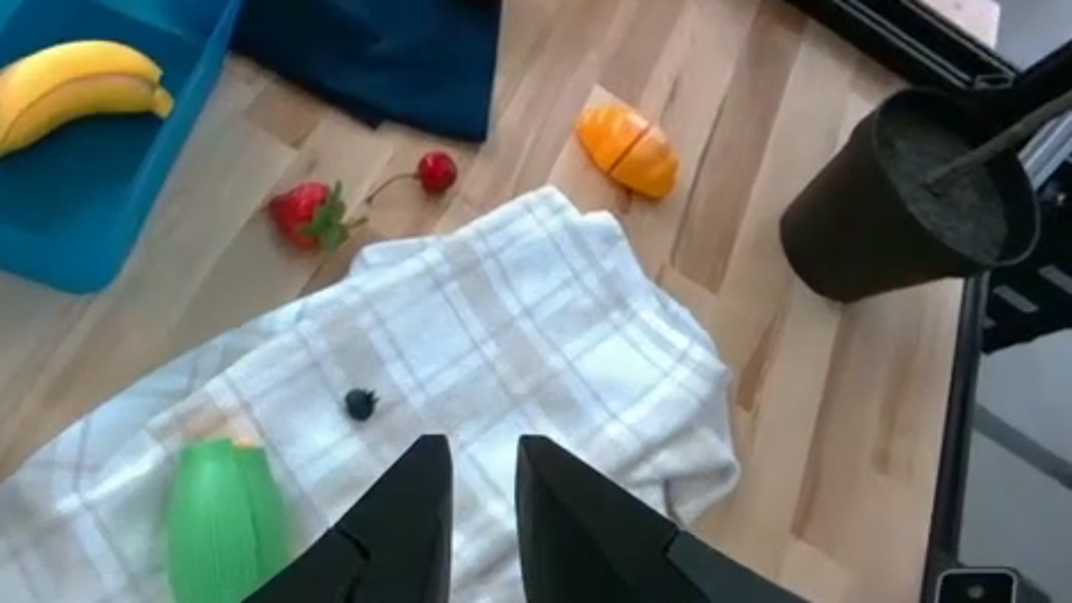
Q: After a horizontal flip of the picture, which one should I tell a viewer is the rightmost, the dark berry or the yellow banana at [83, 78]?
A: the yellow banana
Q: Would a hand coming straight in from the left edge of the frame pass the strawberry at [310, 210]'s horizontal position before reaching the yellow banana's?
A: no
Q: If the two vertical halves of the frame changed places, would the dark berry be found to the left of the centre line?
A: no
